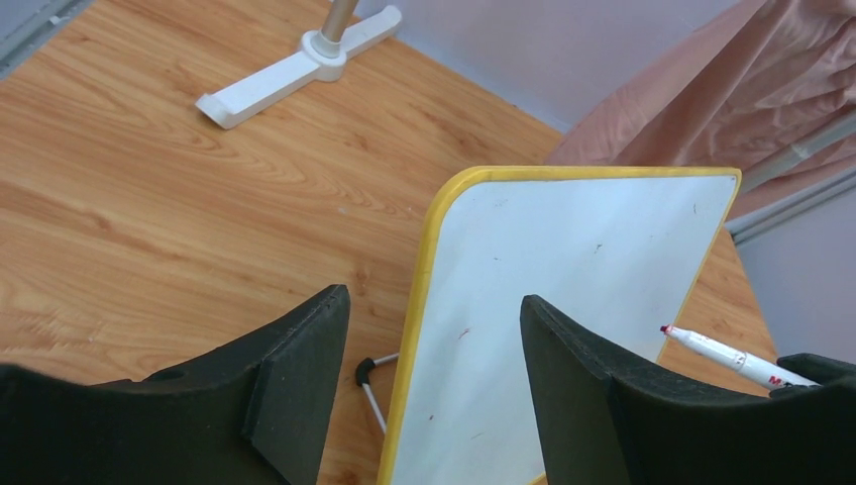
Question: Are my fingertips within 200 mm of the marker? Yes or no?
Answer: Yes.

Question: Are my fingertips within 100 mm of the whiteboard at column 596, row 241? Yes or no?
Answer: No.

